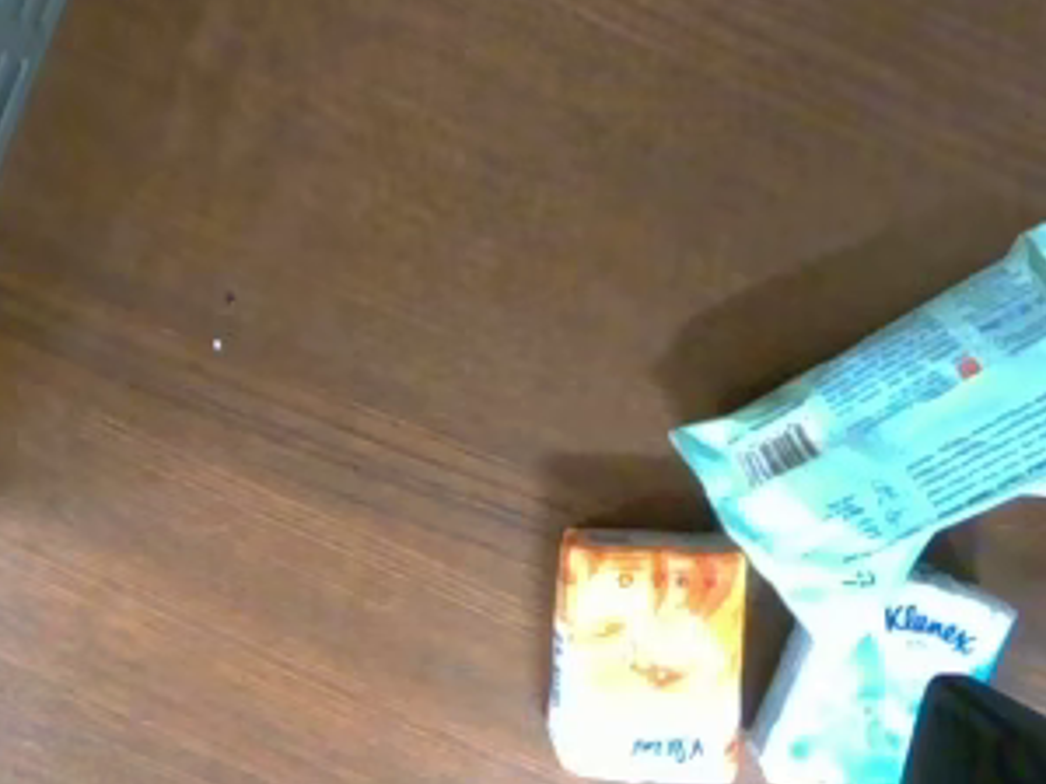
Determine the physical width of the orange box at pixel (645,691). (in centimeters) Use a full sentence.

For the orange box at pixel (645,691), the width is 5.6 cm.

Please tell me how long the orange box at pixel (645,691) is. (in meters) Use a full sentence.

In the real world, the longest dimension of the orange box at pixel (645,691) is about 0.078 m.

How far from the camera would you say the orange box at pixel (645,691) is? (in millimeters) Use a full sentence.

The estimated depth of the orange box at pixel (645,691) from the camera is 347 mm.

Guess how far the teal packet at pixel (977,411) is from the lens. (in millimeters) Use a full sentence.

From the viewpoint of this photo, the teal packet at pixel (977,411) is 320 mm away.

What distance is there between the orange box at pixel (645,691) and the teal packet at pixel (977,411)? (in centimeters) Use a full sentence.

The estimated distance from the teal packet at pixel (977,411) to the orange box at pixel (645,691) is 12.6 cm.

